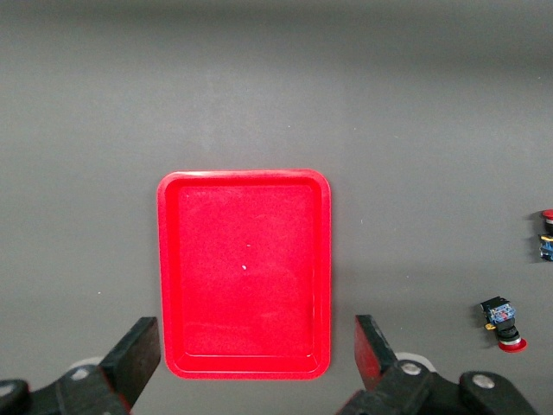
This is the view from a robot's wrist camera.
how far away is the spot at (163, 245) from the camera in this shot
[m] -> 0.525 m
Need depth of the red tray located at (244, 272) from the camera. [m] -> 0.546 m
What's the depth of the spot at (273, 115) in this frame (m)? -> 0.523 m
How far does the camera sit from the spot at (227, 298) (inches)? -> 21.7 in
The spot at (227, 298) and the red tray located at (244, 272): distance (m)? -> 0.053 m
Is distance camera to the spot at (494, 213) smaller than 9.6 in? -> nope
